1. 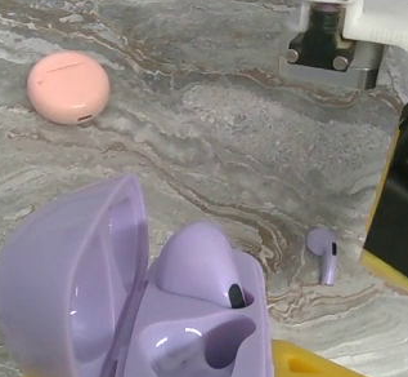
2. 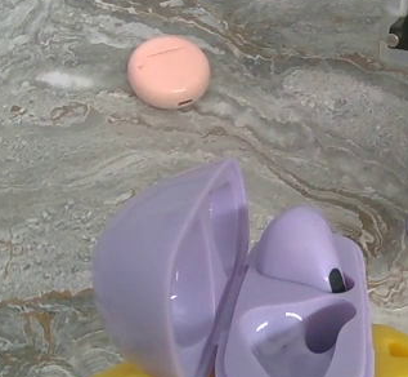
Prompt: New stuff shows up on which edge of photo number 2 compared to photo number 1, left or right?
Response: left

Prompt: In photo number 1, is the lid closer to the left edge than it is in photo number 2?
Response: yes

